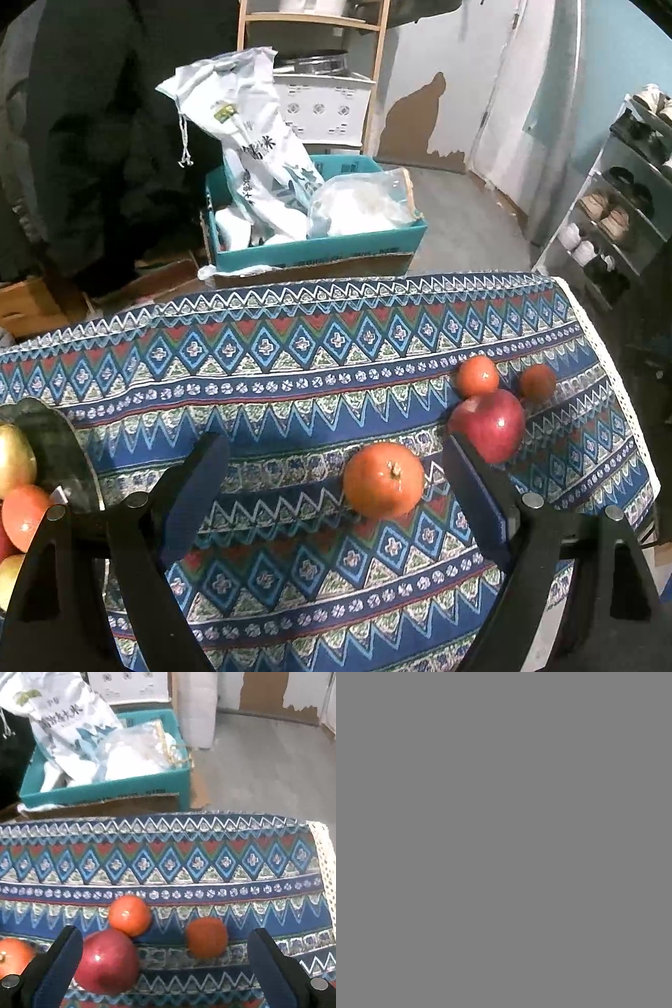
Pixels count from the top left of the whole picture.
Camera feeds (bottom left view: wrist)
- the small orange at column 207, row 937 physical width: 4.3 centimeters
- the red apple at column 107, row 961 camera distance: 21.4 centimeters
